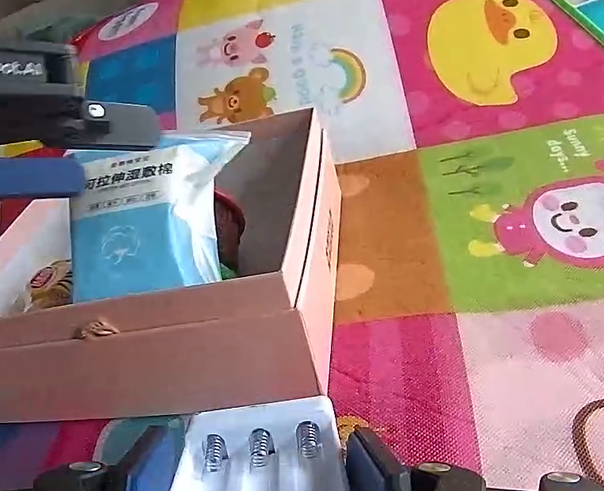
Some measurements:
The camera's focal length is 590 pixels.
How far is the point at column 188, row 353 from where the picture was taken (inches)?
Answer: 9.6
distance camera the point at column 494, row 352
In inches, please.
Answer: 10.1
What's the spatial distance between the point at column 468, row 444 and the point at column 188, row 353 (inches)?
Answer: 4.8
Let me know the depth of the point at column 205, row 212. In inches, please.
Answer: 10.8
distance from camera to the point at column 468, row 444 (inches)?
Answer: 8.5
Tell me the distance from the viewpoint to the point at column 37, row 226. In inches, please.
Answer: 14.6
